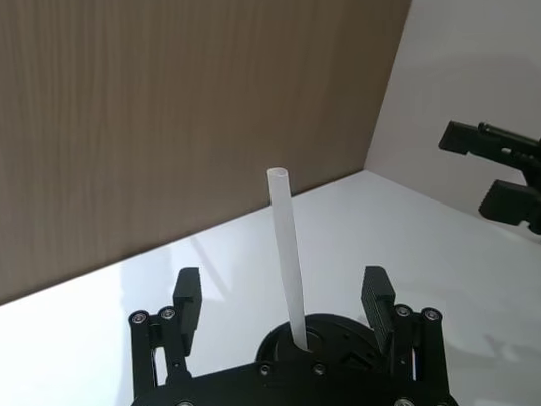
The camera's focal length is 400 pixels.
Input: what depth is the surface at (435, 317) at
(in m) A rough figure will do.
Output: 0.15
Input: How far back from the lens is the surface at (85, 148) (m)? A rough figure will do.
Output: 0.34
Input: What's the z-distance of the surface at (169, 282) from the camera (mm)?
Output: 403
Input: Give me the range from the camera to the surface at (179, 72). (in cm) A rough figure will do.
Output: 37
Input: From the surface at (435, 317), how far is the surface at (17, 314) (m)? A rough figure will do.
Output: 0.34
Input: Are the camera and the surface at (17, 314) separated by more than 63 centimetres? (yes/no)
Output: no
